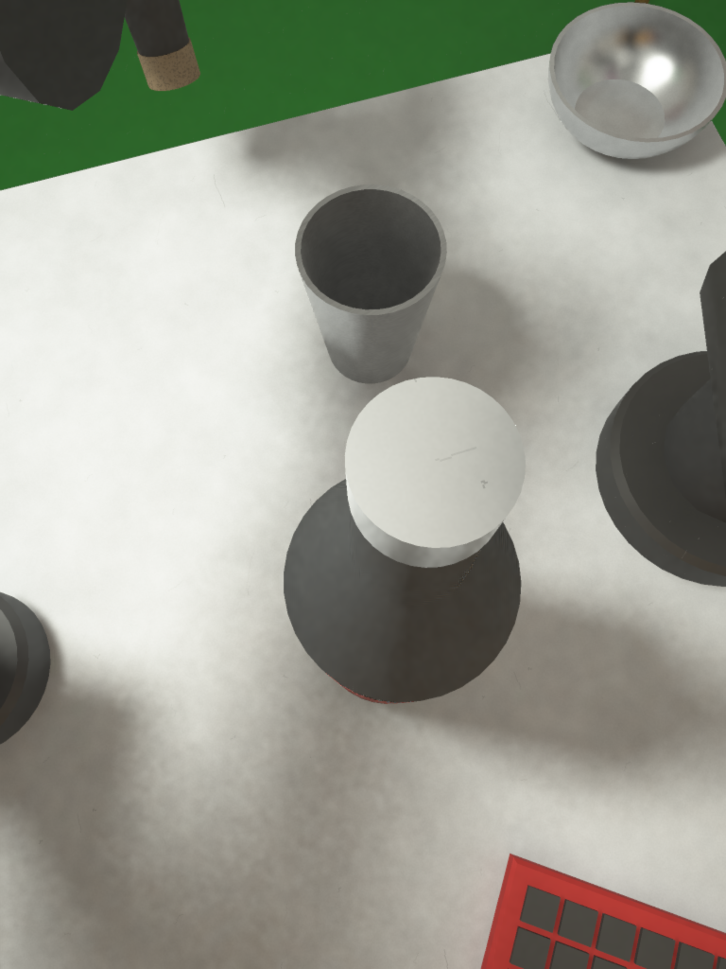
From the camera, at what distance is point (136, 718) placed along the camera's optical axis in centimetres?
39.3

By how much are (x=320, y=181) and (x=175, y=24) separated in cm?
14.4

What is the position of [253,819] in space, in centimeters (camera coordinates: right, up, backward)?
(-5.8, -17.7, -37.8)

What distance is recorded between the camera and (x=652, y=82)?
51.3 cm

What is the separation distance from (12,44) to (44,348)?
1.058ft

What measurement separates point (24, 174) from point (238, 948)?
149.1 centimetres

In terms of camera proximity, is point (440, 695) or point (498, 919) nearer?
point (440, 695)

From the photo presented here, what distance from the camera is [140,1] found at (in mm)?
361

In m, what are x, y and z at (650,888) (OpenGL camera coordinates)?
(0.148, -0.207, -0.368)

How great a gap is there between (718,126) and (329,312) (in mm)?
1461

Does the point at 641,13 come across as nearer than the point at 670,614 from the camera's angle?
No

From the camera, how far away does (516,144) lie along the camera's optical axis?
50.7 centimetres

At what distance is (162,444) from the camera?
17.36 inches

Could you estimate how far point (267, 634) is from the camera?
407 mm

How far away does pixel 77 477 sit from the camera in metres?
0.435

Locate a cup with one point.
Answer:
(371,271)

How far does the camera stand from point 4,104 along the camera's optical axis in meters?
1.475

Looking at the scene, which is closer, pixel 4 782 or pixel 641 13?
pixel 4 782
